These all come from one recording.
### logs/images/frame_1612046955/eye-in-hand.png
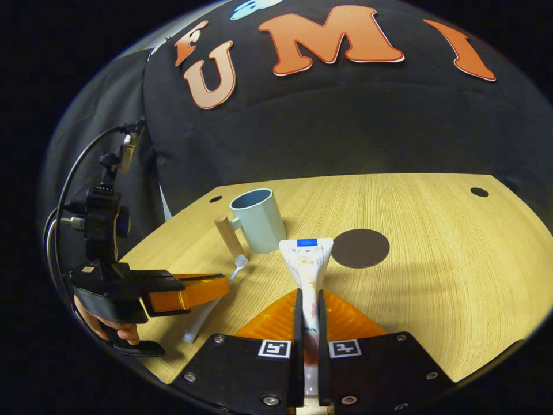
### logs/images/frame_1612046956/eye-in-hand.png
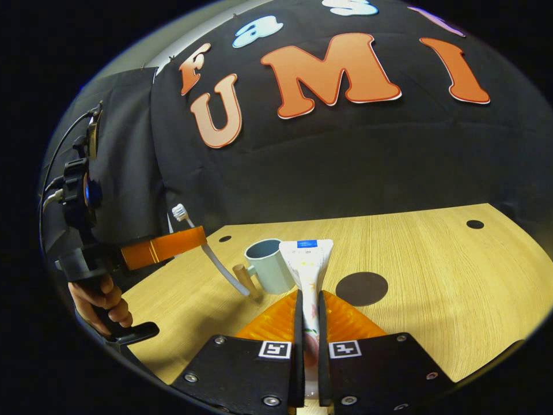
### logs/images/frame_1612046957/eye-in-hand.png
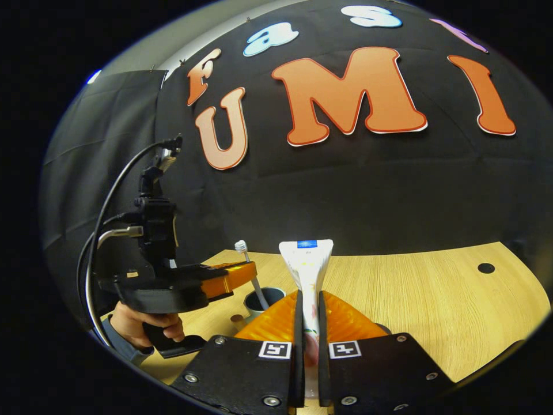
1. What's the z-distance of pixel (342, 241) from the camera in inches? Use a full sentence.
The estimated depth of pixel (342, 241) from the camera is 19 inches.
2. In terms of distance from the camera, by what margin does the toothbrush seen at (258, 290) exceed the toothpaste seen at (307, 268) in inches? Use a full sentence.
Along the viewing axis, the toothbrush seen at (258, 290) lies beyond the toothpaste seen at (307, 268) by 5 inches.
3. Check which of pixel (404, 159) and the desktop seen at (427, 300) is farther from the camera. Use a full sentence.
Between pixel (404, 159) and the desktop seen at (427, 300), the more distant from the lens is pixel (404, 159).
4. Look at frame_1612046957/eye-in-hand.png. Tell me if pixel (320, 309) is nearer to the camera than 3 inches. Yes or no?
No.
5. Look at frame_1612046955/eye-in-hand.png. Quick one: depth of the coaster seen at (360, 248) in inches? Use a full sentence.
In camera coordinates, the coaster seen at (360, 248) has a depth of 9 inches.
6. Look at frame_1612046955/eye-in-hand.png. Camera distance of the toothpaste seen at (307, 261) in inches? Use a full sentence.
Judging by eye, the toothpaste seen at (307, 261) is 6 inches from the camera.
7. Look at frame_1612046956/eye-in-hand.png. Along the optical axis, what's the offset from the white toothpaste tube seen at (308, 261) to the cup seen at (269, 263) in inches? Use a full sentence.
How much farther the cup seen at (269, 263) is than the white toothpaste tube seen at (308, 261) from the camera: 6 inches.
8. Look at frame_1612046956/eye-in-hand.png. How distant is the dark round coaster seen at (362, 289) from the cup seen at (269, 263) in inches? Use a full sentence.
The distance separating the cup seen at (269, 263) and the dark round coaster seen at (362, 289) is roughly 6 inches.
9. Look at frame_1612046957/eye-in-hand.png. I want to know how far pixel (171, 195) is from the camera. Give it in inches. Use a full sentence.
The distance from the camera to pixel (171, 195) is 31 inches.
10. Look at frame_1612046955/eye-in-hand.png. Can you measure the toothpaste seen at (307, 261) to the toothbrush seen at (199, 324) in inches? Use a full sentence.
The straight-line distance between the toothpaste seen at (307, 261) and the toothbrush seen at (199, 324) is 7 inches.
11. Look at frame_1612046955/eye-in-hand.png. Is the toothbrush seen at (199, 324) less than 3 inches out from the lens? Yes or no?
No.
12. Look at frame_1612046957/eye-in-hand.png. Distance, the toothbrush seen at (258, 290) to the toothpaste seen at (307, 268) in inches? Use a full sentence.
The distance separating the toothbrush seen at (258, 290) and the toothpaste seen at (307, 268) is roughly 7 inches.
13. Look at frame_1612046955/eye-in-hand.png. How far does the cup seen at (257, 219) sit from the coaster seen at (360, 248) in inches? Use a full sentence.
A string stretched from the coaster seen at (360, 248) to the cup seen at (257, 219) would measure 6 inches.
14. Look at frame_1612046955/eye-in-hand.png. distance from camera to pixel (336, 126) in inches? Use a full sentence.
The estimated depth of pixel (336, 126) from the camera is 17 inches.
